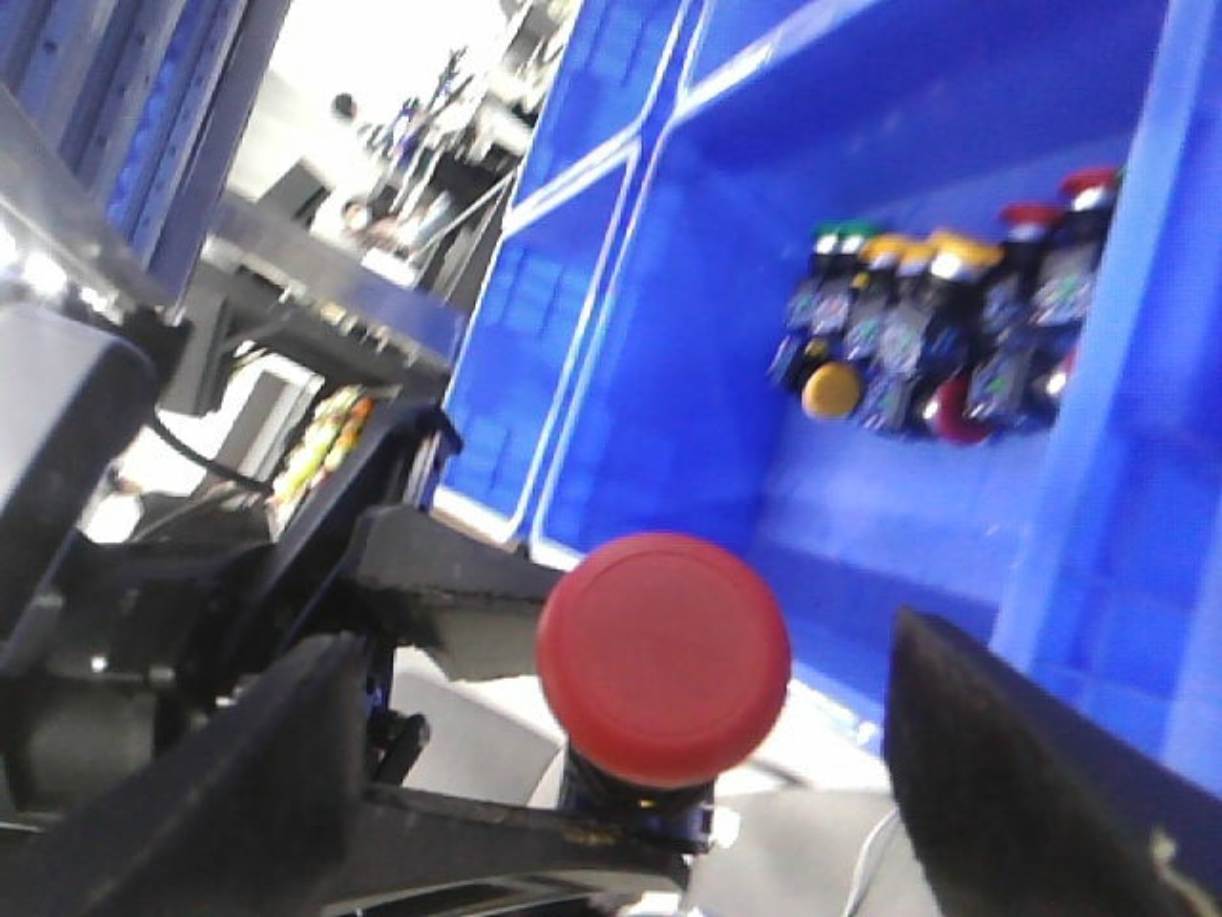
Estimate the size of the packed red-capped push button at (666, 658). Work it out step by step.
Physical size ≈ 3.4 cm
Endpoints: (603, 549), (728, 766)
Size in the image = √((728 - 603)² + (766 - 549)²) = 250 px
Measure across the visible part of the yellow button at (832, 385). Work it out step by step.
Physical size ≈ 3.5 cm
Endpoints: (832, 363), (832, 417)
Size in the image = 417 - 363 = 54 px
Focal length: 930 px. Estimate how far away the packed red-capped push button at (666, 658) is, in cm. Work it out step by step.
Depth = focal length · physical size / size in the image = 930 · 3.4 / 250 = 12.6 cm
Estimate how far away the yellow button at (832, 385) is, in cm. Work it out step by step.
Depth = focal length · physical size / size in the image = 930 · 3.5 / 54 = 60.3 cm
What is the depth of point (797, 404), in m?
0.687
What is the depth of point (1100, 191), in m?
0.440
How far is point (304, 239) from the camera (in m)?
1.022
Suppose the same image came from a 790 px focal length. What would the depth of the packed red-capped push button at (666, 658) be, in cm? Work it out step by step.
Depth = focal length · physical size / size in the image = 790 · 3.4 / 250 = 10.7 cm
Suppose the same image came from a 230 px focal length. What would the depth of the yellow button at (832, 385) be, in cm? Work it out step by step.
Depth = focal length · physical size / size in the image = 230 · 3.5 / 54 = 14.9 cm
